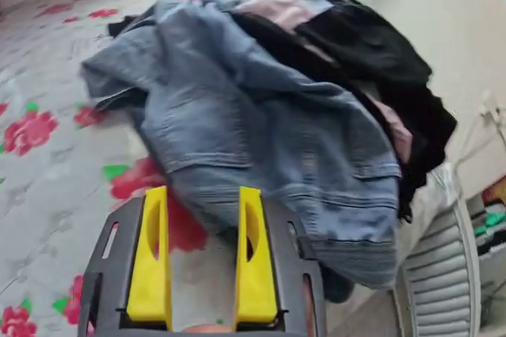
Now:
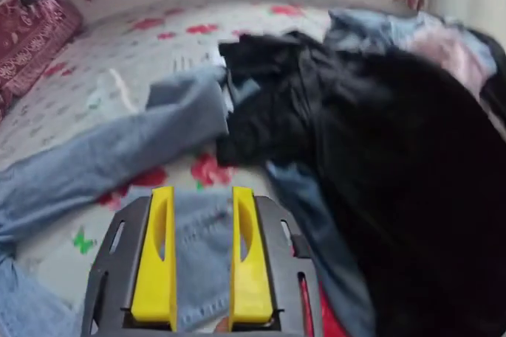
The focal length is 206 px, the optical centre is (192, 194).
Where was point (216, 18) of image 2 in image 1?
[118, 4]
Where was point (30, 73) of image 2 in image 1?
out of view
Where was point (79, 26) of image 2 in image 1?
out of view
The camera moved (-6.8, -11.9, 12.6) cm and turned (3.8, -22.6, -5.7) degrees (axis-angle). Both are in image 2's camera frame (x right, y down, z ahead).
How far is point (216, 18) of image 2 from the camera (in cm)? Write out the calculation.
Match in image 1: (118, 4)
Lens distortion: too large to triangulate
Depth by eye ≈ 75.3 cm
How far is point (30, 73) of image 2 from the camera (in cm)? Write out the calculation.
Match in image 1: out of view, so can't triangulate
Depth by eye ≈ 75.2 cm
